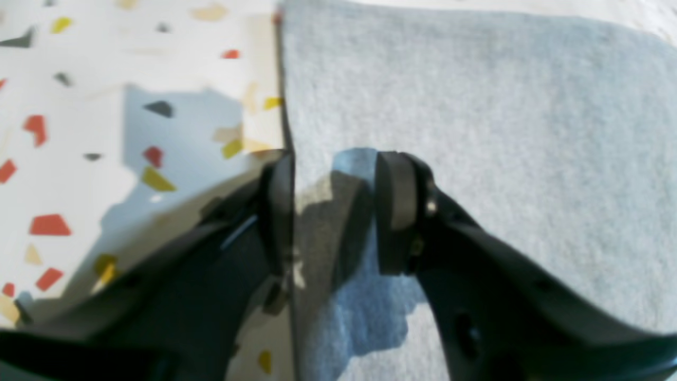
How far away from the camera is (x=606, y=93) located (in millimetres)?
136

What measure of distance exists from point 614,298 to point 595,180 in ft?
0.17

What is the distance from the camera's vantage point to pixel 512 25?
5.28 inches

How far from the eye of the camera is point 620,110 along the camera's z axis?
0.14 metres

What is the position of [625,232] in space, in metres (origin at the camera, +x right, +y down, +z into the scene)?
(0.124, 0.017, 0.125)

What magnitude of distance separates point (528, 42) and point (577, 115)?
4.1cm

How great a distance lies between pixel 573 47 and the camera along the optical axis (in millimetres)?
136

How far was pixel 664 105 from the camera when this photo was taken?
0.14m

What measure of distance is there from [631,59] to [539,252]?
0.365ft

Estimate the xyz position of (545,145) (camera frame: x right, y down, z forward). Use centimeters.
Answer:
(8.9, -2.1, 12.7)

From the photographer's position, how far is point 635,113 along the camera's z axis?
13.6cm

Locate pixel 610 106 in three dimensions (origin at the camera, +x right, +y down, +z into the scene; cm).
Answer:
(12.7, -4.2, 13.5)

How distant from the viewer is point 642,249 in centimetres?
12.4

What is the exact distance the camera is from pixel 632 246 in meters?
0.12

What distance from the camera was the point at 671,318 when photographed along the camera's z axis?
121 mm
